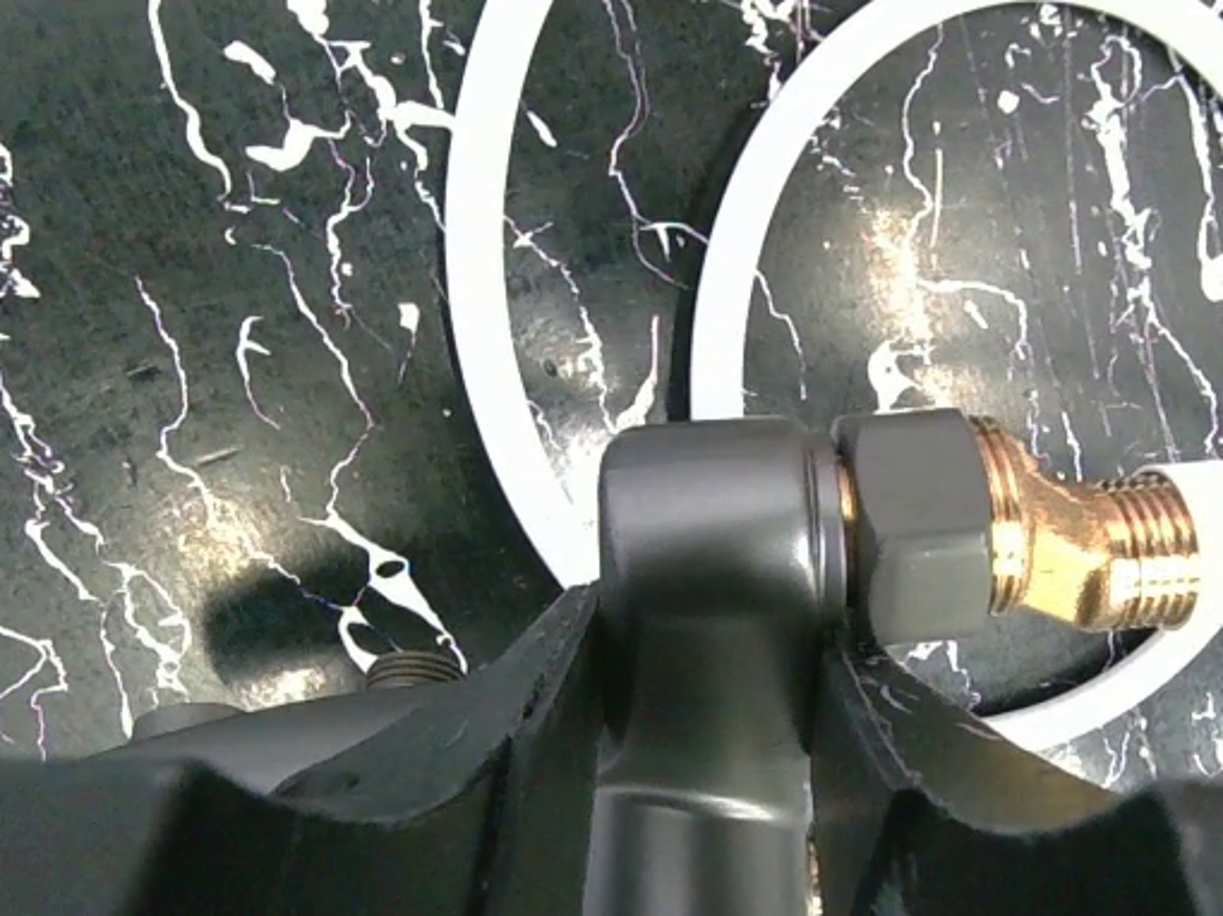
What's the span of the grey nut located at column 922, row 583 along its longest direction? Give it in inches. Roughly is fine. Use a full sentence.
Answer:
Measured end to end, the grey nut located at column 922, row 583 is approximately 1 in.
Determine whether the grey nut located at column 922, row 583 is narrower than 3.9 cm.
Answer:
yes
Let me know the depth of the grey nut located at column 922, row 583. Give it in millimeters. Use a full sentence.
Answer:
The grey nut located at column 922, row 583 sits 107 mm from the camera.
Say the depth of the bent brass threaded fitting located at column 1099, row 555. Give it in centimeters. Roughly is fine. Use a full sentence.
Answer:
The z-distance from the camera to the bent brass threaded fitting located at column 1099, row 555 is 11 cm.
